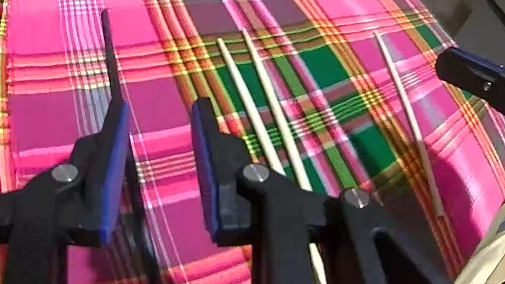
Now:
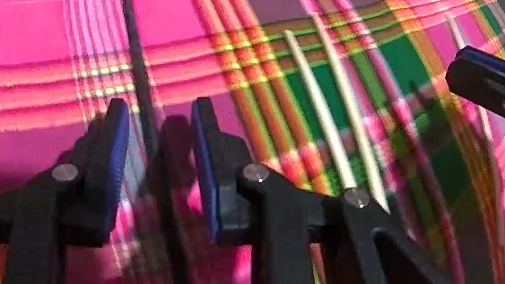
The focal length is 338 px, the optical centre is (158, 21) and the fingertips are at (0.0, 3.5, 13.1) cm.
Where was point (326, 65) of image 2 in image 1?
[250, 64]
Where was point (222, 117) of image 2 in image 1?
[167, 92]
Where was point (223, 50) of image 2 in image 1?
[171, 50]
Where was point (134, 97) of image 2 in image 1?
[107, 76]
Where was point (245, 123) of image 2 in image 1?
[184, 98]
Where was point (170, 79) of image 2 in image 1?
[131, 67]
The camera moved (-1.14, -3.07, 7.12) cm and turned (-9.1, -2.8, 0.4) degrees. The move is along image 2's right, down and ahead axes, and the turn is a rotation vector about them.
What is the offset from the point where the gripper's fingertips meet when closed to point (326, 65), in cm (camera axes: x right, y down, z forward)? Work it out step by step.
Match in image 1: (250, 64)
Lens distortion: too large to triangulate
Estimated depth ≈ 16.2 cm
Right of the camera ≈ 8.9 cm
Down from the camera ≈ 2.3 cm
Offset = (right, down, depth) - fingertips = (8.9, 2.3, 16.2) - (0.0, 3.5, 13.1) = (8.9, -1.2, 3.1) cm
Between the fingers? no
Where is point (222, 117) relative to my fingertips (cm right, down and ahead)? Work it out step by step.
Match in image 1: (167, 92)
Lens distortion: small
Corrected for the turn = (167, 92) rotated by (9.1, 2.8, -0.4) degrees = (184, 37)
Disparity in y = 37 - 117 = -80 px
Pixels from centre = 37 - 21 = 16 px
Depth = (focal length * move down - pixels from centre * move ahead) / disparity = (338 * (-3.07) - 16 * 7.12) / (-80) = (-1037.66 - 113.92) / (-80) = -1151.58 / (-80) = 14.4 cm
Right of the camera ≈ 2.8 cm
Down from the camera ≈ 4.3 cm
Offset = (right, down, depth) - fingertips = (2.8, 4.3, 14.4) - (0.0, 3.5, 13.1) = (2.8, 0.8, 1.3) cm
Between the fingers? maybe
